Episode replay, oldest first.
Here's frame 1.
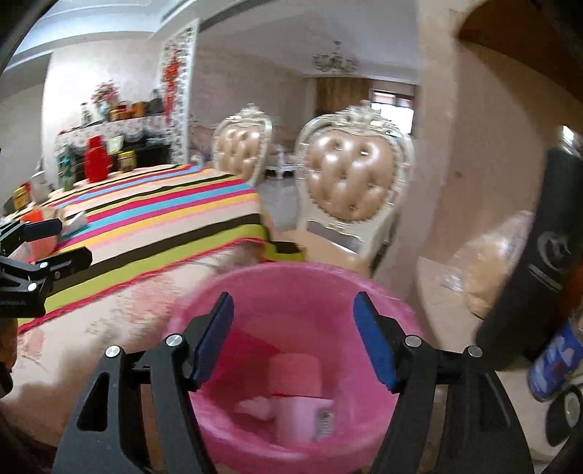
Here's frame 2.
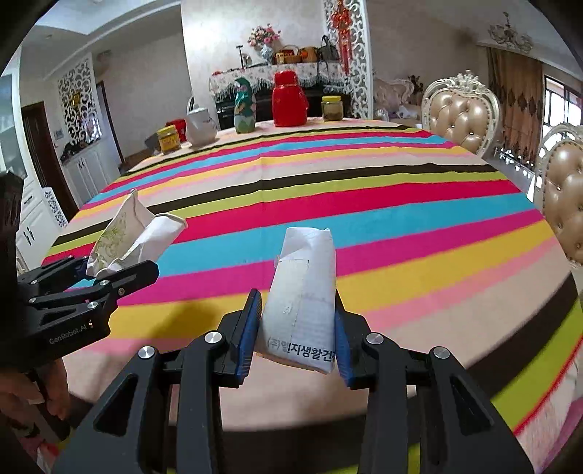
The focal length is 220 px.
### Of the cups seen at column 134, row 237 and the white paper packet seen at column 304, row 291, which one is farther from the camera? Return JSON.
{"value": "cups"}

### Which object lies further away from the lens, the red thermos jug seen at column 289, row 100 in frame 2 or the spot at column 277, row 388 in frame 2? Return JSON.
{"value": "red thermos jug seen at column 289, row 100 in frame 2"}

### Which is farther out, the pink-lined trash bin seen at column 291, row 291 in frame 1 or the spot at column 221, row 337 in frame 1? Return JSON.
{"value": "pink-lined trash bin seen at column 291, row 291 in frame 1"}

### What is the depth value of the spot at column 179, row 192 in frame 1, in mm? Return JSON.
{"value_mm": 591}

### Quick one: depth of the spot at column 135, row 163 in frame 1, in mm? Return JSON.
{"value_mm": 905}

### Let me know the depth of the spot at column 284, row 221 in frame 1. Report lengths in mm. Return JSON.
{"value_mm": 2458}

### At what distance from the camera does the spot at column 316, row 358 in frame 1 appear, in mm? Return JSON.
{"value_mm": 308}

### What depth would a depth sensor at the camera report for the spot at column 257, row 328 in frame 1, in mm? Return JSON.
{"value_mm": 285}

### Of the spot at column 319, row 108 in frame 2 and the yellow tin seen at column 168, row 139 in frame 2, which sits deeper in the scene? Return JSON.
{"value": "spot at column 319, row 108 in frame 2"}

